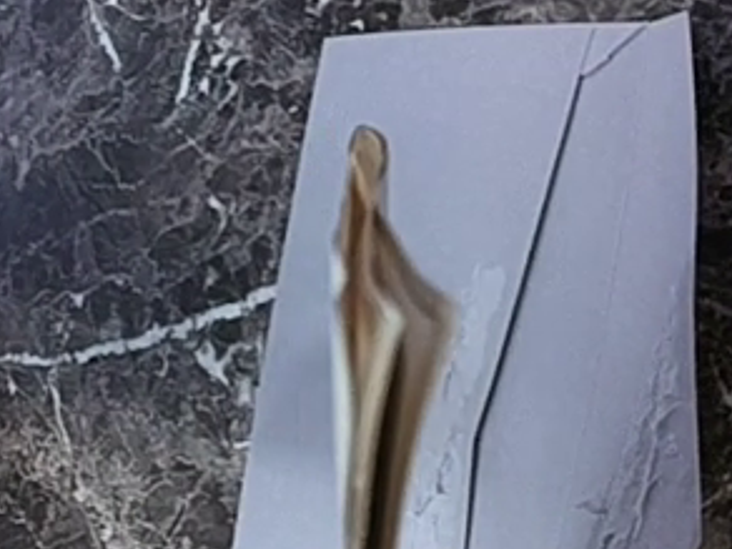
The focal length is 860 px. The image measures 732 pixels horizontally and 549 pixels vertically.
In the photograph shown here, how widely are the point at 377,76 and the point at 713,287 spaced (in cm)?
12.1

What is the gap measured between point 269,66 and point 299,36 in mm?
16

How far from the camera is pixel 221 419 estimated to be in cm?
28.1

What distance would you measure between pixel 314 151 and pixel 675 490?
5.89 inches

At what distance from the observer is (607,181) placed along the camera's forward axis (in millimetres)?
202

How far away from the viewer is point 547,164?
0.21 m

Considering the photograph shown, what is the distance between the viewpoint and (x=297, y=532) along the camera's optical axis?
0.25 meters

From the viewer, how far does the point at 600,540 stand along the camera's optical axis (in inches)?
7.44

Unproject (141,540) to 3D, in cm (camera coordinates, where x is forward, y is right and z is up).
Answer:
(30.2, -8.4, -9.8)

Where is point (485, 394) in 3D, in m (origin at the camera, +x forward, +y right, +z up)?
(0.215, 0.030, -0.030)

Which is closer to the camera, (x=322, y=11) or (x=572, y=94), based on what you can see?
(x=572, y=94)

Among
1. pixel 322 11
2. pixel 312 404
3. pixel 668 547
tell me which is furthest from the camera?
pixel 322 11

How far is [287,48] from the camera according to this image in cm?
28.6

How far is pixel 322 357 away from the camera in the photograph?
9.97 inches

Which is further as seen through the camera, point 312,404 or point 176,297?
point 176,297

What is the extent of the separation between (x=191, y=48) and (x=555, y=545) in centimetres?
22.9

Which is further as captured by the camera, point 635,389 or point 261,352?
point 261,352

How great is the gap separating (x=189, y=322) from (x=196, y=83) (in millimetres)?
91

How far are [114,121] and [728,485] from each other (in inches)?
11.14

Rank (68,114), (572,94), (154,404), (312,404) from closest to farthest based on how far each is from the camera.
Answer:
(572,94) → (312,404) → (154,404) → (68,114)

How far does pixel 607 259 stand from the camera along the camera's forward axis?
199mm

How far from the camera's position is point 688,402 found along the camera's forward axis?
0.18 meters

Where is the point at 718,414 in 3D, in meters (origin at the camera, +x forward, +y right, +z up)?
(0.176, 0.077, -0.030)
